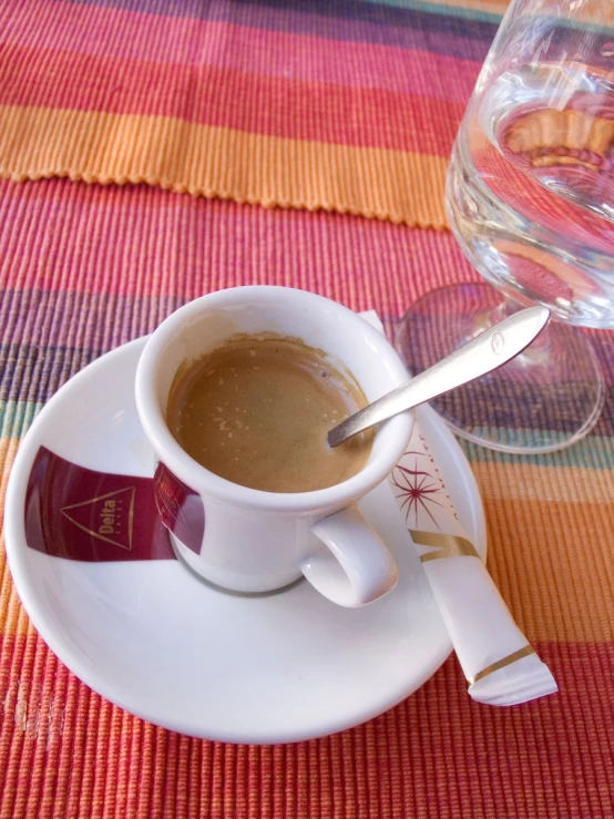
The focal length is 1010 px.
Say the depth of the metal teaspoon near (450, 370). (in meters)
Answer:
Roughly 0.230m.
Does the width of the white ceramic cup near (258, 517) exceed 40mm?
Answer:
Yes
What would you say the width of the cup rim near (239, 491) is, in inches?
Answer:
Best guess: 2.4in.
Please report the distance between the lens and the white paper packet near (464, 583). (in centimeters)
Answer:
I'd say 24.7cm.
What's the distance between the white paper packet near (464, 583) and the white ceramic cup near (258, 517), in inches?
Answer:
Approximately 2.2in.
